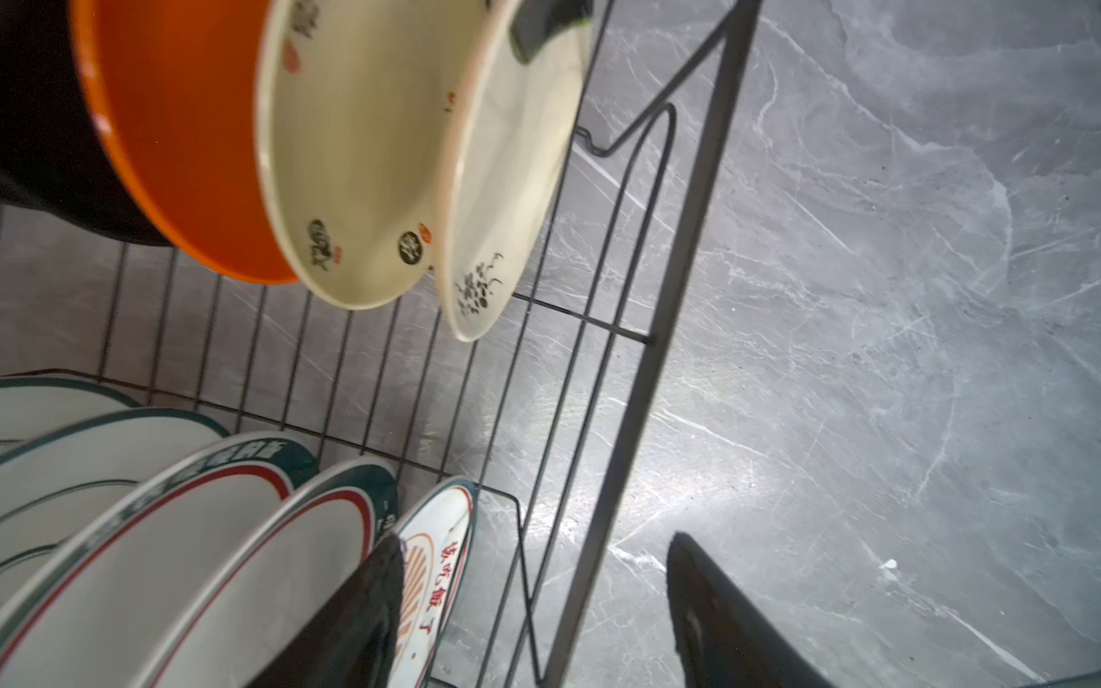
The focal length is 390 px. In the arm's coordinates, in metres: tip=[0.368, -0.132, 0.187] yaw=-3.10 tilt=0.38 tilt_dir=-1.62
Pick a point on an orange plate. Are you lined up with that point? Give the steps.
Orange plate: pixel (179, 150)
Spot straight below the gripper: (523, 393)
Gap right in the picture ~ -0.121 m
Gap up in the picture ~ 0.109 m
Picture right, in the arm's axes = (cos(yaw), sin(yaw)) = (cos(-3.10), sin(-3.10)) = (-0.999, -0.042)
Picture up, in the arm's axes = (-sin(yaw), cos(yaw)) = (0.042, -0.999)
Move = gap right * picture right + gap up * picture up = -0.121 * (-0.999, -0.042) + 0.109 * (0.042, -0.999) = (0.125, -0.104) m
Goal = tip + move = (0.368, -0.132) + (0.125, -0.104) = (0.493, -0.236) m
Length of the move = sqrt(0.125**2 + (-0.104)**2) = 0.163 m
Lined up (within 0.02 m)? 0.163 >= 0.02, so no
